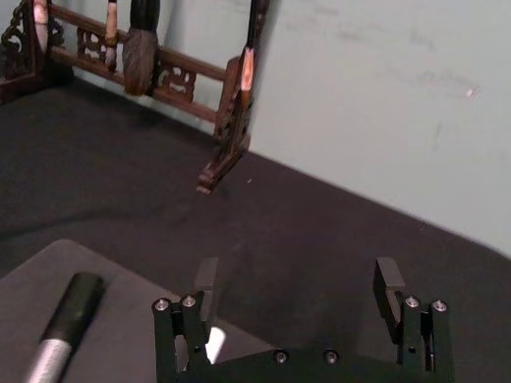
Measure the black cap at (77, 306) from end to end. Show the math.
True span ≈ 4.2 cm
Edges: (60, 339), (94, 274)
Apparent span = √((94 − 60)² + (339 − 274)²) = 73 px
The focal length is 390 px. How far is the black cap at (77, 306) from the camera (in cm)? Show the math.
Distance = focal length × true span ÷ apparent span = 390 × 4.2 ÷ 73 = 22.4 cm
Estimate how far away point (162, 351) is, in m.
0.123
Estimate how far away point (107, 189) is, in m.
0.348
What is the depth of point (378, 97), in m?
0.378
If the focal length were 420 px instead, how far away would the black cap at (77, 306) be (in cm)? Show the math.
Distance = focal length × true span ÷ apparent span = 420 × 4.2 ÷ 73 = 24.2 cm
